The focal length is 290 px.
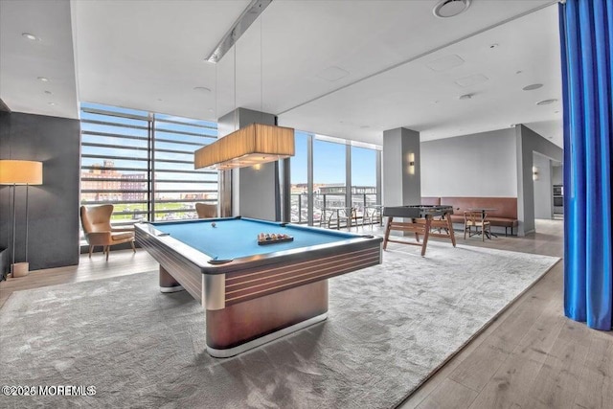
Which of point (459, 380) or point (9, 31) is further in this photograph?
point (9, 31)

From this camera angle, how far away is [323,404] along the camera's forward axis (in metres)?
1.61

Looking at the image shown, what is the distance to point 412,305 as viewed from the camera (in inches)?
119

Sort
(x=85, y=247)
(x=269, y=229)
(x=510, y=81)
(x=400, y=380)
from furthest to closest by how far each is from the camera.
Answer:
(x=85, y=247)
(x=510, y=81)
(x=269, y=229)
(x=400, y=380)

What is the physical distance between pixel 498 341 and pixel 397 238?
534 centimetres

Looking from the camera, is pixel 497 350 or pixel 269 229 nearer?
pixel 497 350

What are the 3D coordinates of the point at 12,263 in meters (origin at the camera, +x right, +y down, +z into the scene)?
(-4.39, 0.89, 4.34)

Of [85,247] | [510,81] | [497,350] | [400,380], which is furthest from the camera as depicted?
[85,247]

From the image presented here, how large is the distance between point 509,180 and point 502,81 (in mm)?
4519

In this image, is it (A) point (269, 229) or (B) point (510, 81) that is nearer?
(A) point (269, 229)

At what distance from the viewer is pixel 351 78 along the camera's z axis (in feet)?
14.8

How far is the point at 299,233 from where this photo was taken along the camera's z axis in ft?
10.00

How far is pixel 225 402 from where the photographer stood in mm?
1623

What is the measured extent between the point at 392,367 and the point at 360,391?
35 centimetres

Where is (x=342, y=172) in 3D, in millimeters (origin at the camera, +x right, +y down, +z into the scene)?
(1225, -1078, 9891)

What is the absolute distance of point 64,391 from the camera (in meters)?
1.73

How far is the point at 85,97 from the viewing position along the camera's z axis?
5121 millimetres

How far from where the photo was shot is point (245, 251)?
2.16 meters

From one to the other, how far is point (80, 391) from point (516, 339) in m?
3.09

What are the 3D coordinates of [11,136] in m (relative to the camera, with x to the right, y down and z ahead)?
(-4.59, -1.06, 4.51)

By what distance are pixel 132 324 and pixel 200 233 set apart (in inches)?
40.9

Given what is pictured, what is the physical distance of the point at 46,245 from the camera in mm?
4738

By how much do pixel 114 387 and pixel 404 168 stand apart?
762cm
